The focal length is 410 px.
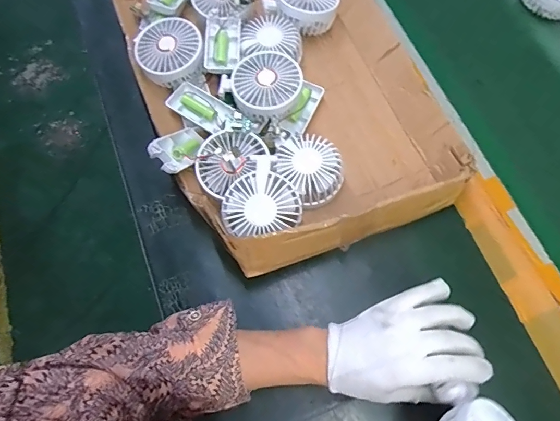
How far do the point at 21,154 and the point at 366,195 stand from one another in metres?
1.234

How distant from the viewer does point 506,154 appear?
0.545 m

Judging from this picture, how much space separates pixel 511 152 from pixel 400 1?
0.281 m

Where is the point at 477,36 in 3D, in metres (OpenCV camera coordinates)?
(0.288, -0.253, 0.595)

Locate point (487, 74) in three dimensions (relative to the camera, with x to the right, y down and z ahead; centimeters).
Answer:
(29.5, -19.3, 57.8)

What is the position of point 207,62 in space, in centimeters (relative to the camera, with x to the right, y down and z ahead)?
(-9.4, -19.2, 53.0)

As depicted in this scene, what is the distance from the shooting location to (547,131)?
541 millimetres

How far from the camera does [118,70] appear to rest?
580 millimetres

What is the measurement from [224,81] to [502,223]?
0.384 meters

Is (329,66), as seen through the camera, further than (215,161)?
Yes

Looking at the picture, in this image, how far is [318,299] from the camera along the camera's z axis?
1.534ft

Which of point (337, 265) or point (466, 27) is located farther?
point (466, 27)

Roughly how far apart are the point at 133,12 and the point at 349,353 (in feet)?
1.765

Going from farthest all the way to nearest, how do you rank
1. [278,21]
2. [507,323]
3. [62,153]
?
[62,153]
[278,21]
[507,323]

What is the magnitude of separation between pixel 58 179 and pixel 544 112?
4.267ft

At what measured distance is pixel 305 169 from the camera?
0.477 m

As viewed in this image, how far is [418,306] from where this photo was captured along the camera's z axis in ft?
1.247

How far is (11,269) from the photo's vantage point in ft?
4.142

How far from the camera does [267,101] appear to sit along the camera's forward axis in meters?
0.502

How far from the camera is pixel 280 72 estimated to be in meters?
0.503

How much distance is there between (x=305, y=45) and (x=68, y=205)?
1021mm

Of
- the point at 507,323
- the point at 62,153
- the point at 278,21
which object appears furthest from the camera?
the point at 62,153

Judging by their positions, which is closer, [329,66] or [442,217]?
[442,217]
